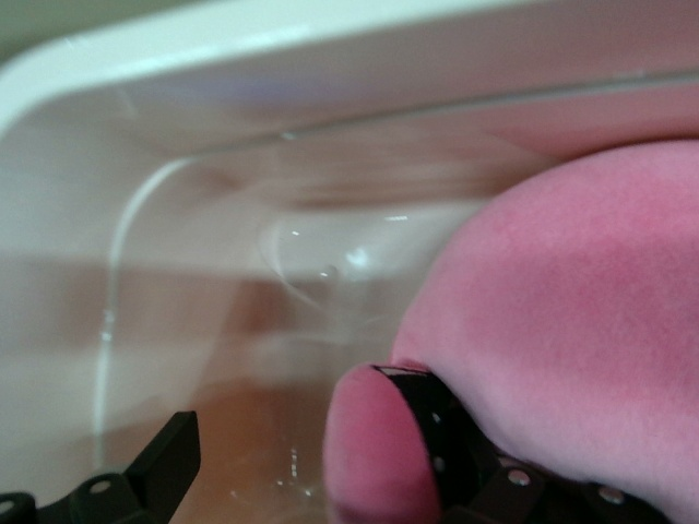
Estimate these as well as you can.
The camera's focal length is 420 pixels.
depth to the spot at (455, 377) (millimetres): 136
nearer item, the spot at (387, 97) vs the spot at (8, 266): spot at (387, 97)
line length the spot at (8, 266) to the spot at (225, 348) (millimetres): 107
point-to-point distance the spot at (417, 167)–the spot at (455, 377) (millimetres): 74
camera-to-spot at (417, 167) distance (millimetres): 152
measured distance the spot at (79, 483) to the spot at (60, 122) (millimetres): 126
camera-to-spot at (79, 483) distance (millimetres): 149
